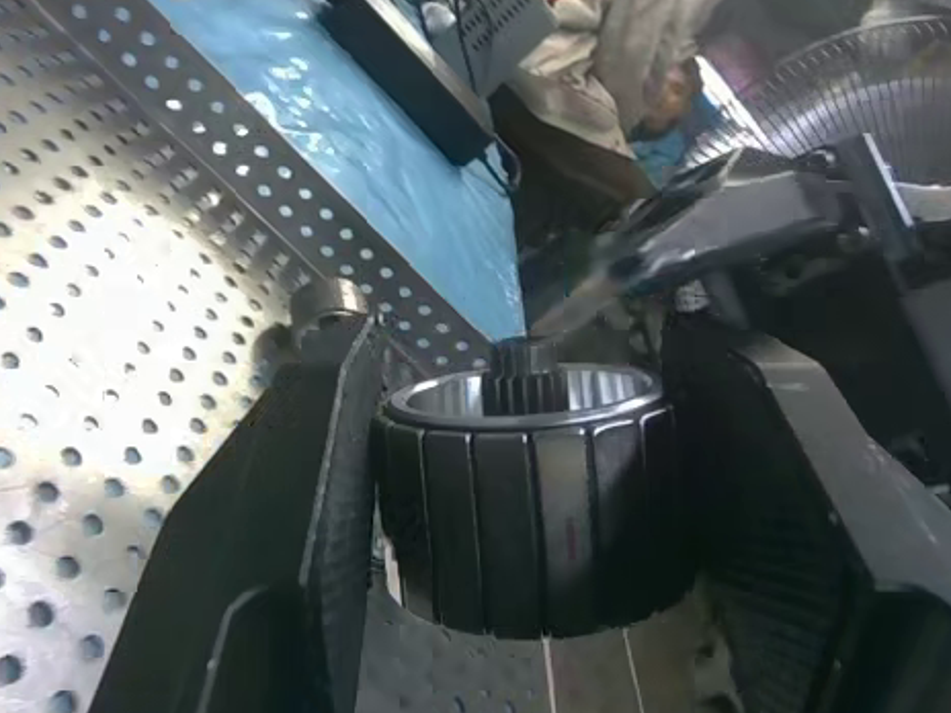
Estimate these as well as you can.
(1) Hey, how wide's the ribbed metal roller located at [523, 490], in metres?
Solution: Maybe 0.03m.
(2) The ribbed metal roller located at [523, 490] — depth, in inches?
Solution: Approximately 3in.
